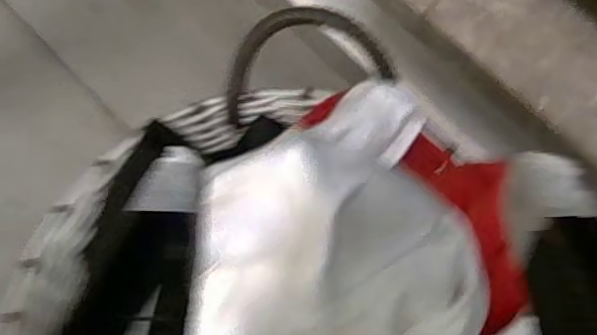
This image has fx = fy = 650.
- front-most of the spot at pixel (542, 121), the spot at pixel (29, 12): The spot at pixel (542, 121)
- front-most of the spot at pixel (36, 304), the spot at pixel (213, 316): The spot at pixel (213, 316)
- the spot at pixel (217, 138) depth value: 49 centimetres
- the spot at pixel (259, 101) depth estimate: 48 centimetres
